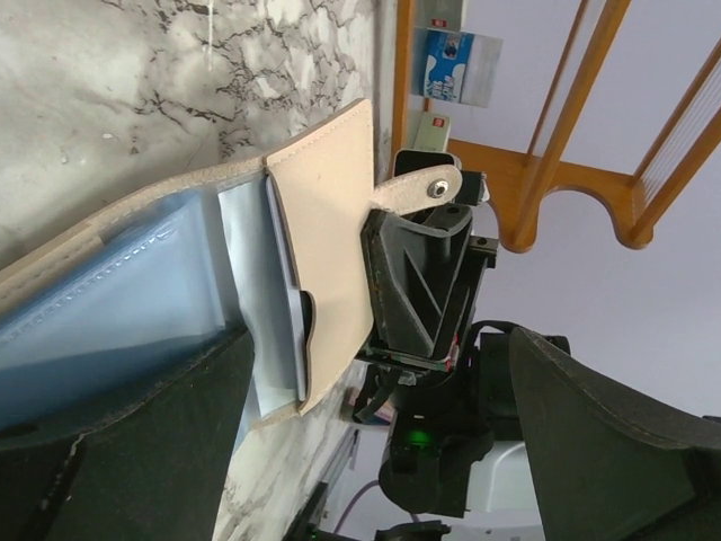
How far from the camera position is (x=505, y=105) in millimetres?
644

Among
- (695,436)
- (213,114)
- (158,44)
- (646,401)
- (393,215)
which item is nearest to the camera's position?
(695,436)

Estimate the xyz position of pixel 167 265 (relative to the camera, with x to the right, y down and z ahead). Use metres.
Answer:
(-0.043, -0.001, 0.112)

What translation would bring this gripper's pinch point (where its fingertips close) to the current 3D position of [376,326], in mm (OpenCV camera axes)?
(2, 5, 76)

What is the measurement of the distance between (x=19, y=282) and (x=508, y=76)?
0.672m

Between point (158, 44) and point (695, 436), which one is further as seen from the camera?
point (158, 44)

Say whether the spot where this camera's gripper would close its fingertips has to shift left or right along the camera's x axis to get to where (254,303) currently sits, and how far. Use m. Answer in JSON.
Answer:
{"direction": "left", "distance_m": 0.036}

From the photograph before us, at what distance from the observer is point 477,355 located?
0.320m

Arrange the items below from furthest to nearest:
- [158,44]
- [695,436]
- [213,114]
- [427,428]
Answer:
[427,428]
[213,114]
[158,44]
[695,436]

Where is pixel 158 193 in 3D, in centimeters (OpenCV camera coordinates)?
(-4.5, -1.7, 11.3)

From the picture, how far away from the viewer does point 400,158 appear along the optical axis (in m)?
0.325

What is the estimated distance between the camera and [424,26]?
0.422 metres

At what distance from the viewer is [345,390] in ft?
1.872

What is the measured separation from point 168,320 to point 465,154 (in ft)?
1.768

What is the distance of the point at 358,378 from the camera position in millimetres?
636

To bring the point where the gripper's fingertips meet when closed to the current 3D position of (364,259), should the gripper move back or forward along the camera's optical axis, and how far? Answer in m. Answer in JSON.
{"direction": "forward", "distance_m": 0.042}

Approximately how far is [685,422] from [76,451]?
0.298 feet

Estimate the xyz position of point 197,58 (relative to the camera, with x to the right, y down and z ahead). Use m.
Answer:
(-0.045, -0.059, 0.140)

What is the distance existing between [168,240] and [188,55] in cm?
5.7

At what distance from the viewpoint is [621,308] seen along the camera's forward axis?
0.682m

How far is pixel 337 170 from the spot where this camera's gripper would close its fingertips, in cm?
5.4

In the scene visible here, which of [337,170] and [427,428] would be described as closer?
[337,170]

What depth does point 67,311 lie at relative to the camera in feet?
0.299

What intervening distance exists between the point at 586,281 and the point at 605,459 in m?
0.678

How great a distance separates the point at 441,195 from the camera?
221 millimetres

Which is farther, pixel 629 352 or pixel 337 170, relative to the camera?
pixel 629 352

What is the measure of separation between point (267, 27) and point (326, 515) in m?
0.506
